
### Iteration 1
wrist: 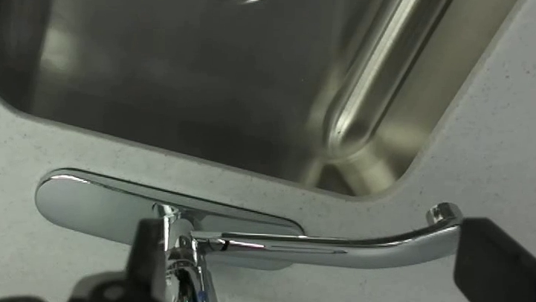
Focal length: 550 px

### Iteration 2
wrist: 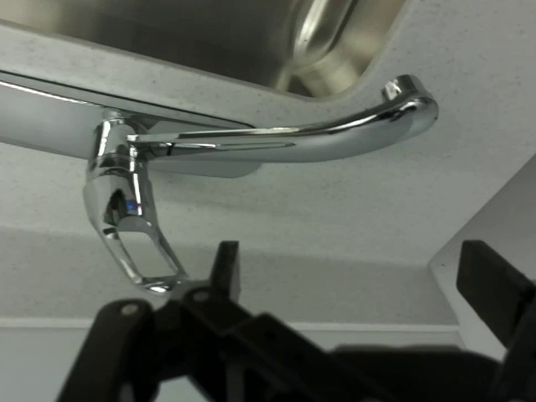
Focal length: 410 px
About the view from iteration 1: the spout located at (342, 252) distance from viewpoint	38.4 cm
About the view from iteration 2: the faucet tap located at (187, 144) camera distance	28.8 cm
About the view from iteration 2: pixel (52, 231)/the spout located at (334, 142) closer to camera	the spout located at (334, 142)
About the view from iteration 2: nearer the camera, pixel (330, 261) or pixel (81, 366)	pixel (81, 366)
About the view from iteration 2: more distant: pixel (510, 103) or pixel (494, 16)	pixel (510, 103)
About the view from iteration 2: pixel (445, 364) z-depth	9.1 cm
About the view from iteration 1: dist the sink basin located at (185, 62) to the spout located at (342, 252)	29.8 cm
